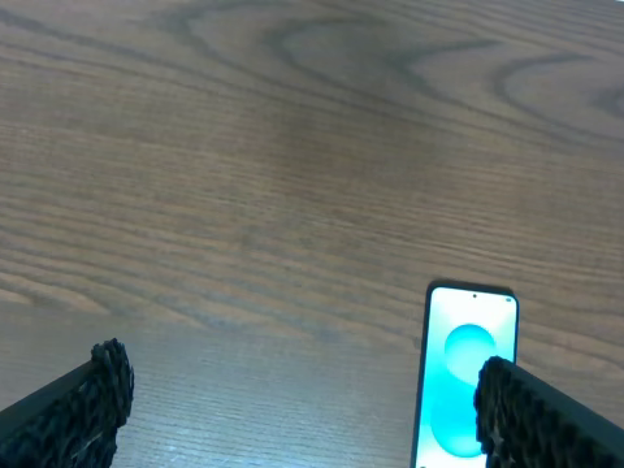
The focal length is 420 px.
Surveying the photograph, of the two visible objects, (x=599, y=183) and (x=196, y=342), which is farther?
(x=599, y=183)

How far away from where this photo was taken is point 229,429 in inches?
12.75

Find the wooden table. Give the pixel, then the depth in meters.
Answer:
(277, 155), 0.359 meters

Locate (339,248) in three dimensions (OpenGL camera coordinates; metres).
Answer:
(0.023, -0.012, -0.352)

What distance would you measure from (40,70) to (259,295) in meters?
0.266

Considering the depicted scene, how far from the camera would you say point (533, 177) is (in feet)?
1.235

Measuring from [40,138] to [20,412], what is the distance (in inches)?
13.62

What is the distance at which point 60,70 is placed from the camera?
1.156ft

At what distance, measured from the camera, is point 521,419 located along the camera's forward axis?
0.082 metres

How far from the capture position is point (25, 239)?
0.330m

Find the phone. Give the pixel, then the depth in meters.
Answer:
(464,377), 0.338 meters

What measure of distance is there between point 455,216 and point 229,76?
9.07 inches

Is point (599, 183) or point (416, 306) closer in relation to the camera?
point (416, 306)

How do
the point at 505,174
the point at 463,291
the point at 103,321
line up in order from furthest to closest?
1. the point at 505,174
2. the point at 463,291
3. the point at 103,321

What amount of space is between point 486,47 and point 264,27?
205 mm

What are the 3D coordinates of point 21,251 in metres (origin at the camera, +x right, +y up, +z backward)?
(-0.231, -0.014, -0.328)

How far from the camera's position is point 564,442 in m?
0.069

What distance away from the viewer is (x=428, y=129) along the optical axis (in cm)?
37.4

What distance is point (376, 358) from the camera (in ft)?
1.121
